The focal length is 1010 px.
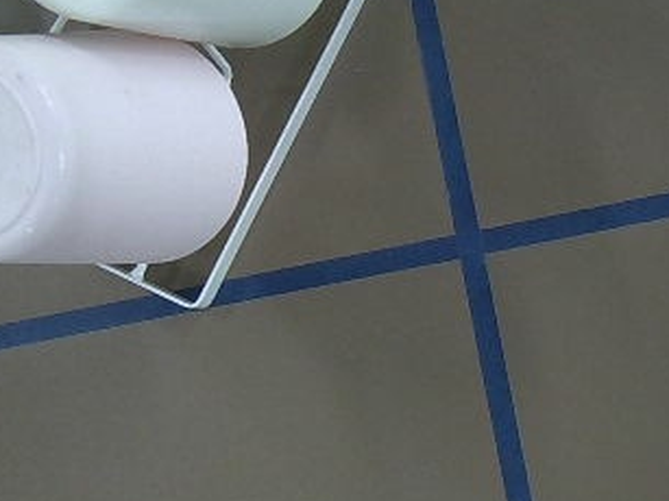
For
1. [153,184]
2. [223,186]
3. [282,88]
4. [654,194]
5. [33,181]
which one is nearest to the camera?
[33,181]

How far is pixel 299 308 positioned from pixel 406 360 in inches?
1.90

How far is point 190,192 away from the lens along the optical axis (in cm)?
30.9

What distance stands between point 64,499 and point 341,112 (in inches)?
7.62

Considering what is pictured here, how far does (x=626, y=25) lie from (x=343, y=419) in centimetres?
19.6

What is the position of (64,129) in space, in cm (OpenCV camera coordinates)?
(-6.7, -3.0, 26.6)

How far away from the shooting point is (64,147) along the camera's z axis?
266 millimetres

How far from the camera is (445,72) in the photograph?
0.414m

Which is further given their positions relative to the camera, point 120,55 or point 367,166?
point 367,166

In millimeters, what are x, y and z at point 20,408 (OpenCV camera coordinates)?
(-127, 65, 433)

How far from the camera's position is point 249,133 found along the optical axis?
425 mm

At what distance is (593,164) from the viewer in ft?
1.312

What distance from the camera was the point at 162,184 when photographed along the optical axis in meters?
0.297

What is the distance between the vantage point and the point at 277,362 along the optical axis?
1.364 ft

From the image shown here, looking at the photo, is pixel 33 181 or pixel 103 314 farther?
pixel 103 314

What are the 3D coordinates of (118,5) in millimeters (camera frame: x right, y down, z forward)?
(-56, -65, 282)

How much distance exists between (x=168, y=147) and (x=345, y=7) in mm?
152

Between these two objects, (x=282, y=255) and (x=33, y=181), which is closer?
(x=33, y=181)

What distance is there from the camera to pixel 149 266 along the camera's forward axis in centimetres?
42.7

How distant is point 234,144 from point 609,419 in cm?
18.3

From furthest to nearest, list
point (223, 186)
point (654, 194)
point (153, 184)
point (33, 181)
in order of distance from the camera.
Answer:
1. point (654, 194)
2. point (223, 186)
3. point (153, 184)
4. point (33, 181)

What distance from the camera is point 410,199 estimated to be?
412 mm

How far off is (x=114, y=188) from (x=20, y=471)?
196 millimetres
